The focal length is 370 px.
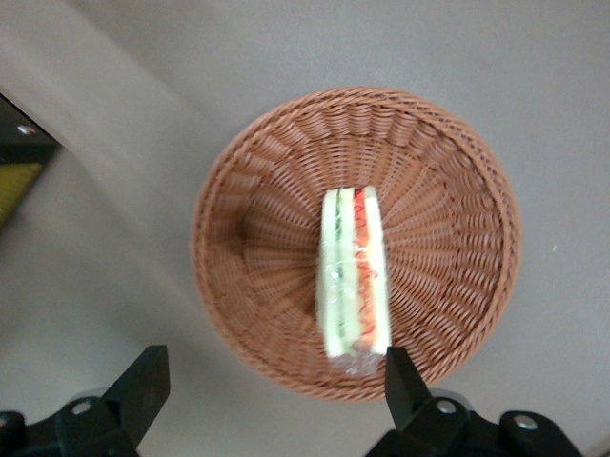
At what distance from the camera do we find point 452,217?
360 millimetres

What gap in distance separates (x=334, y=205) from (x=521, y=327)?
0.832ft

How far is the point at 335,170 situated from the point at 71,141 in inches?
10.49

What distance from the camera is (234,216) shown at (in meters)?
0.360

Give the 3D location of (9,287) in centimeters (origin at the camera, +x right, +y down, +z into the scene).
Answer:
(-33.2, 6.0, 40.9)

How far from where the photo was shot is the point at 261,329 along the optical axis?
0.379 metres

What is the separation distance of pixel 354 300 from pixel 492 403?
263mm

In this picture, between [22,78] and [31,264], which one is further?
[31,264]

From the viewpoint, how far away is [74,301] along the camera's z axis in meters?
0.410

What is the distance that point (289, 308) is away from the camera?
1.280 ft

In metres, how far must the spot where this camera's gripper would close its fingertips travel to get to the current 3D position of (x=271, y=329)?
0.228

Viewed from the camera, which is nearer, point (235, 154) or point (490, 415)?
point (235, 154)

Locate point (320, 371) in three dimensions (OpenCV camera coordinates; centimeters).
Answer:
(1.3, 14.2, 37.8)

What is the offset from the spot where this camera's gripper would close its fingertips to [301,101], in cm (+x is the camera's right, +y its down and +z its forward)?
(0.7, -16.0, 13.8)

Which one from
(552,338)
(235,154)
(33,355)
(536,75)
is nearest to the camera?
(235,154)

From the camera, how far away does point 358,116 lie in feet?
1.044

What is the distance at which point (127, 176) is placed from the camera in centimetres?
37.6

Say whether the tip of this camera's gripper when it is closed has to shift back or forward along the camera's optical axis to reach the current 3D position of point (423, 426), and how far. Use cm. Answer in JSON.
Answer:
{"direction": "back", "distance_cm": 6.8}

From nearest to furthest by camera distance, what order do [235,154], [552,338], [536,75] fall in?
[235,154]
[536,75]
[552,338]

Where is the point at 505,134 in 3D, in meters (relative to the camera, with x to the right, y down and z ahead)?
(0.190, -0.095, 0.353)

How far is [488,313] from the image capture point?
0.334 meters

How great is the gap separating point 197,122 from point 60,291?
246mm

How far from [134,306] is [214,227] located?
15.2 centimetres

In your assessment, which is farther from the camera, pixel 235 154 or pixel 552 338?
pixel 552 338

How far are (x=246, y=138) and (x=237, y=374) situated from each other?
0.883 ft

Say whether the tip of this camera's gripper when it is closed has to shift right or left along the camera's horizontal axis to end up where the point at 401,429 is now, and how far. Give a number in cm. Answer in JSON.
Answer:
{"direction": "right", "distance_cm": 3.5}

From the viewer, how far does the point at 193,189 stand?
1.236 ft
